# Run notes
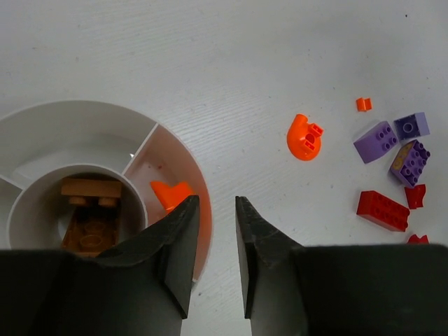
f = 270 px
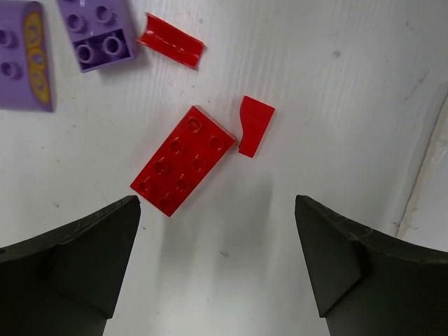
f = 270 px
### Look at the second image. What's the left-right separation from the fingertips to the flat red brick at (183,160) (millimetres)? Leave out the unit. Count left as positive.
+19

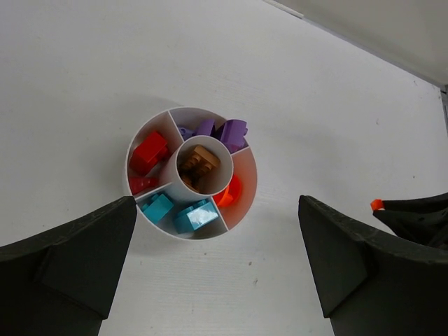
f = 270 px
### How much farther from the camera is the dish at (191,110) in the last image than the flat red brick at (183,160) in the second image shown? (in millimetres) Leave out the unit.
148

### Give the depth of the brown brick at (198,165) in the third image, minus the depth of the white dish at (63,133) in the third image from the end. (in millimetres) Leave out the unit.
139

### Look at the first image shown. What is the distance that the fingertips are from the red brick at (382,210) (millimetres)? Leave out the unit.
269

